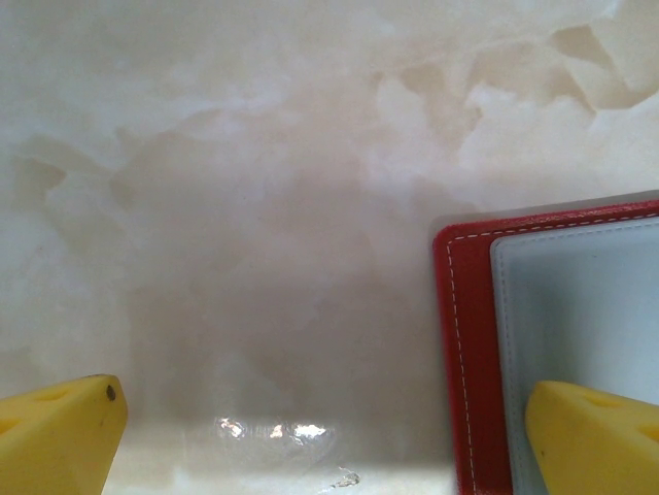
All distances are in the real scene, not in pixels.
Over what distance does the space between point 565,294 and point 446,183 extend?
0.130 ft

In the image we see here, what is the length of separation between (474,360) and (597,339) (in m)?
0.030

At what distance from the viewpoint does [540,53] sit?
94 millimetres

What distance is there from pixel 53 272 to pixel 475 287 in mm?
105

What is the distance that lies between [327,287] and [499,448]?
59 mm

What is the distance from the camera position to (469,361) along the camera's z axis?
9.9 centimetres

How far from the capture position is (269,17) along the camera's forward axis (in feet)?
0.311

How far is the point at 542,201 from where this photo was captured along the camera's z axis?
0.097 m

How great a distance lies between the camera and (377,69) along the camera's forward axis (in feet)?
0.313

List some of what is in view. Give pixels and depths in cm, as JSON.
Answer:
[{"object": "card holder", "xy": [469, 341], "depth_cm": 9.9}]

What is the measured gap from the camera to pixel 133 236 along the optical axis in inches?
3.95

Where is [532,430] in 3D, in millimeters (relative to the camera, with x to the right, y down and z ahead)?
(48, 41, 92)

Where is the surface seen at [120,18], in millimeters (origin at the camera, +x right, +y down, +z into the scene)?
(-48, -56, 96)

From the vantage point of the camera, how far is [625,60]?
0.094 metres

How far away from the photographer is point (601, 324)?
0.320ft
